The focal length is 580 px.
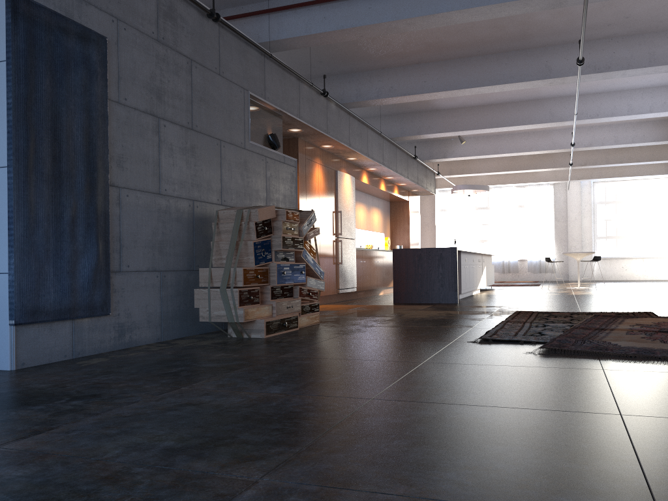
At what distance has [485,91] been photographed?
9.40 metres

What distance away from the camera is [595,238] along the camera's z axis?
22.1 meters

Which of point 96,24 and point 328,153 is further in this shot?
point 328,153

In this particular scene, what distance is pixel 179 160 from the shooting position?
5.51m

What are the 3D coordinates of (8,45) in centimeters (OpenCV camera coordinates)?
(-231, -144, 381)

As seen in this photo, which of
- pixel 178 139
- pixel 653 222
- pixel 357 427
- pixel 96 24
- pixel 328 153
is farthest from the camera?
pixel 653 222

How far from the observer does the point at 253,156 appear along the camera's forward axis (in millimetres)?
6835

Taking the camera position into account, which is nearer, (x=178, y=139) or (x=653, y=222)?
(x=178, y=139)

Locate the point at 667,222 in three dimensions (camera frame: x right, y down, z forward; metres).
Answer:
(11.36, -1.51, 21.28)

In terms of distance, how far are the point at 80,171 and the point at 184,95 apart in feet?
5.35

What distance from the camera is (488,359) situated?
12.8 ft

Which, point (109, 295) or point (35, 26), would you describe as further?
point (109, 295)

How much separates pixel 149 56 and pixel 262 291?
2386 mm

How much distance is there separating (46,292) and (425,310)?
17.5ft

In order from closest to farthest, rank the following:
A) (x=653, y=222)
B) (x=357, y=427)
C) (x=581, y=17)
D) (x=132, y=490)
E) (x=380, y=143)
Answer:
(x=132, y=490) → (x=357, y=427) → (x=581, y=17) → (x=380, y=143) → (x=653, y=222)

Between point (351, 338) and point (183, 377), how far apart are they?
6.66 ft

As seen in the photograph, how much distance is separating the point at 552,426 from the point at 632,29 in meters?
7.83

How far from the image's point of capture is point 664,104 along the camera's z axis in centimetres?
1087

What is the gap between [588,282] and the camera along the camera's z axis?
19441 mm

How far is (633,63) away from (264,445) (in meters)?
8.47

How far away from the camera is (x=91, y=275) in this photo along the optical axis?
437 cm

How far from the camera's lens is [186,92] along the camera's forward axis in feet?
18.5

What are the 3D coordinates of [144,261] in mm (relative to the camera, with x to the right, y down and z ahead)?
(-1860, -16, 5018)
